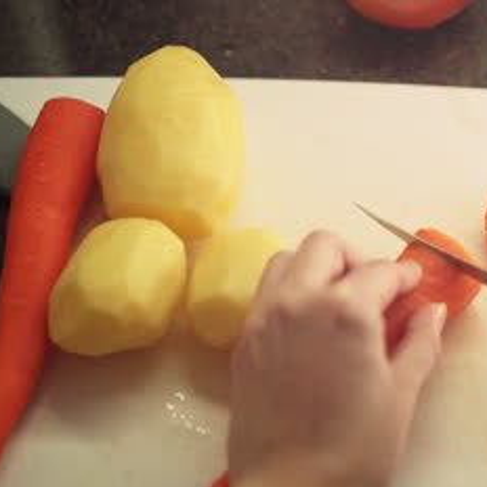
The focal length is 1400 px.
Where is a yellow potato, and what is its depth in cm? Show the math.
Location: (173, 145)
Edges: (168, 47), (179, 236)
Apparent size = √((179 - 168)² + (236 - 47)²) = 189 px
True size ≈ 8.5 cm
Depth = focal length · true size / apparent size = 1400 · 8.5 / 189 = 63.0 cm
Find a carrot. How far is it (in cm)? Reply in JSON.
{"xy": [28, 284], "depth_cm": 63.0}
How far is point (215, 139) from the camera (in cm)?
63.4
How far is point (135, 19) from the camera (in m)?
0.81
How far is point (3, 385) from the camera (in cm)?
60.6
